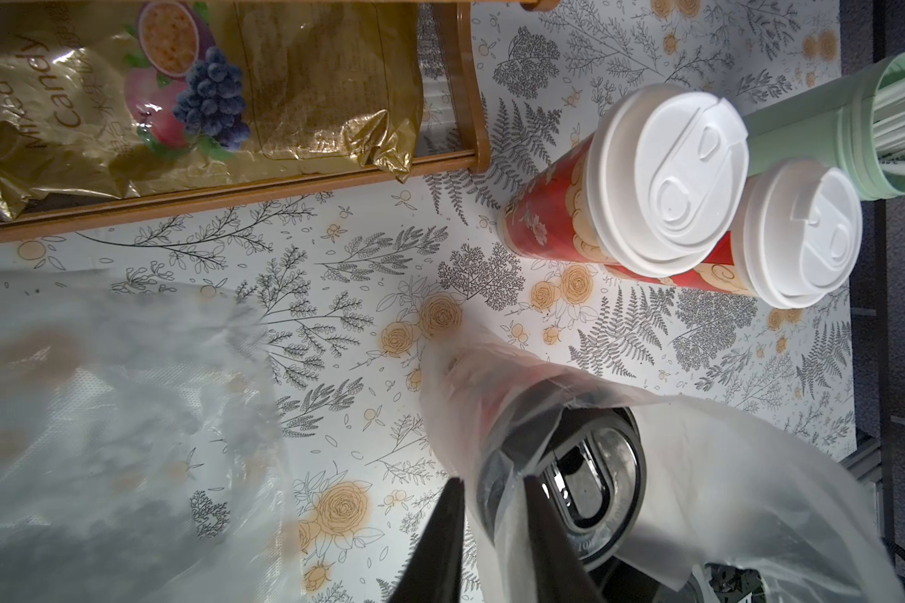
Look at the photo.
[INFO] the white-lidded cup at column 635, row 199 side-to-side offset from the fingertips: right: 66 mm
[INFO] the plastic carrier bag at column 146, row 505 side-to-side offset from the fingertips: left: 244 mm
[INFO] the white-lidded cup at column 635, row 199 depth: 152 mm
[INFO] wrist cam up-down from the gripper axis to the white-lidded cup at column 635, row 199: up: 57 mm
